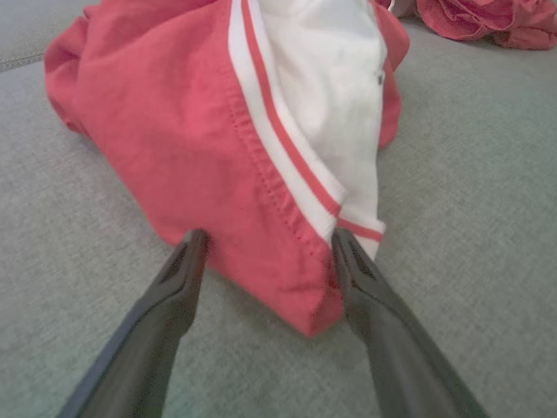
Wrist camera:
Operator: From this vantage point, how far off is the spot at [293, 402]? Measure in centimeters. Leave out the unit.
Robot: 9.2
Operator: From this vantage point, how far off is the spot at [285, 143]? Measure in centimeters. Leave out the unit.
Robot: 10.1
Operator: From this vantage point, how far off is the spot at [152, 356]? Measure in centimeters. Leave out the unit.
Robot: 6.4
